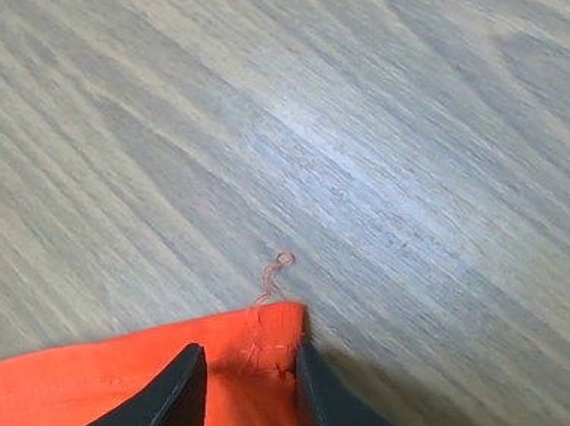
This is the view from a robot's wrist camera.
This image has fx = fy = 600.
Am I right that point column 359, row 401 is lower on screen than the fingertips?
Yes.
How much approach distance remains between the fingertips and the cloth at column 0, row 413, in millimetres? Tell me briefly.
12 mm from the fingertips.
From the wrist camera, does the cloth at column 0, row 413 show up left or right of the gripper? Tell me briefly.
For the cloth at column 0, row 413, it's left.
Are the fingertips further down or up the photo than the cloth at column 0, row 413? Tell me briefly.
The fingertips are further up in the photo.
